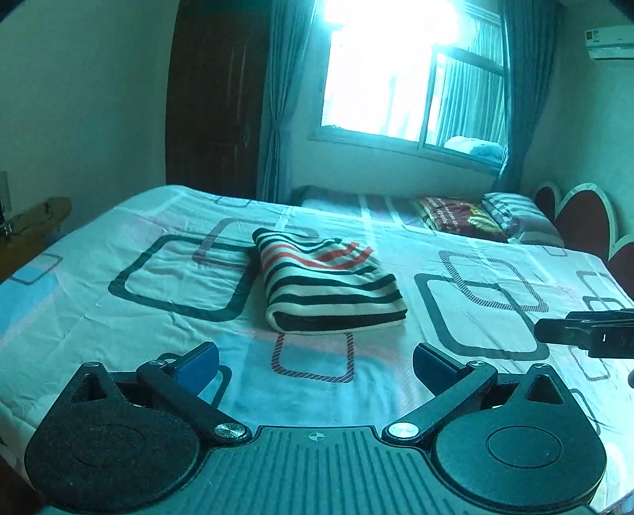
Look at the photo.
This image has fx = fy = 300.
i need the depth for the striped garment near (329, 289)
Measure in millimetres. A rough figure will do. 441 millimeters
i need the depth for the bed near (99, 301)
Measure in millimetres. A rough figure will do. 396 millimeters
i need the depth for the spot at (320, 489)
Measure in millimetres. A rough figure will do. 45 millimeters
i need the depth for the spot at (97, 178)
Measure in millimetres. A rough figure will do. 1532 millimeters
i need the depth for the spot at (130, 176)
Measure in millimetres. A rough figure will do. 1870 millimeters
